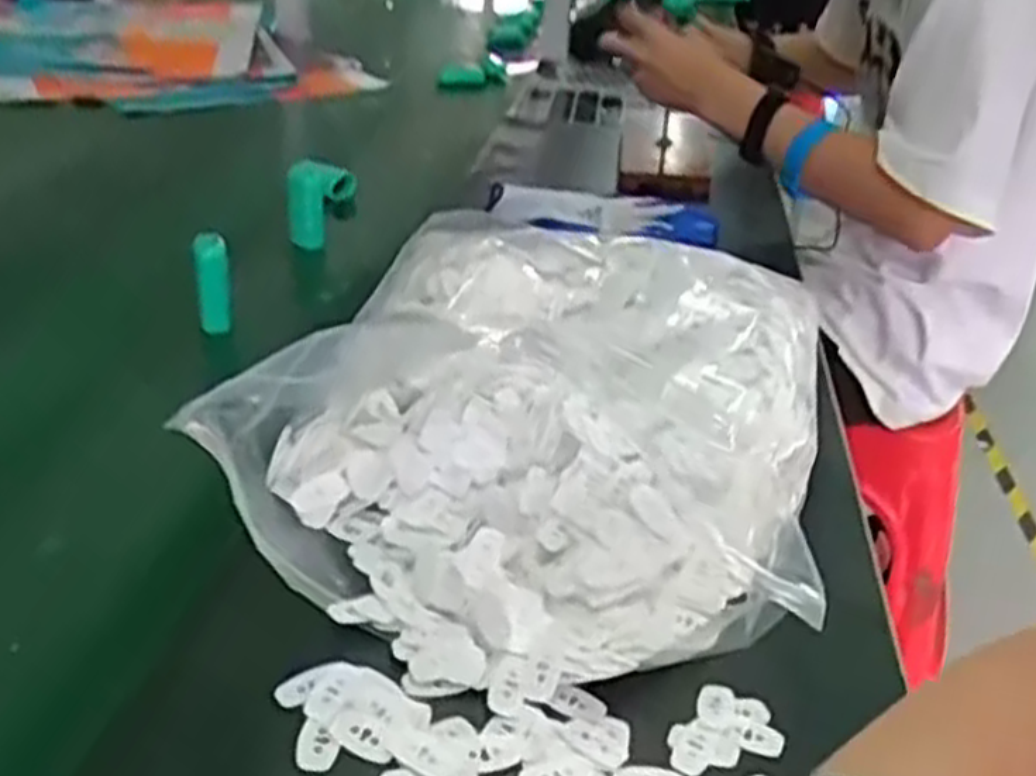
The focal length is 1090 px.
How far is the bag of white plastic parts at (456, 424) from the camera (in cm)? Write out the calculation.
Edge pixels: (168, 428), (818, 428)
True size ~ 38.9 cm
Size in the image = 818 - 168 = 650 px
Distance from the camera = focal length * true size / size in the image = 1090 * 38.9 / 650 = 65.2 cm
